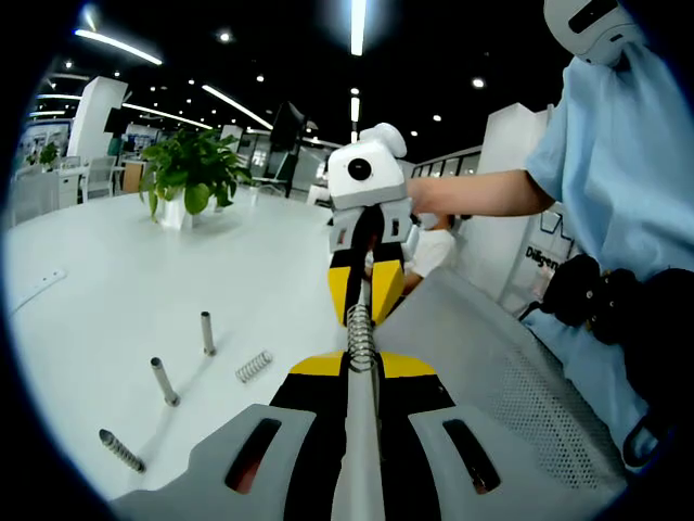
For this image, determine the depth of pixel (461,312). I need it in millimeters. Reply in plain English.
I'd estimate 249 millimeters.
what is distance between pixel (514,380) and pixel (387,293)
I need it in millimeters. Reply in plain English.
They're about 156 millimeters apart.
Report the depth value at pixel (230,340). I need it in millimeters. Reply in plain English.
Its depth is about 250 millimeters.
Tell me the distance from the viewpoint to pixel (301,118). I need it in millimeters. Reply in plain English.
I'd estimate 1816 millimeters.
Is pixel (319,180) further back in the scene than pixel (387,293)? Answer yes or no.
Yes
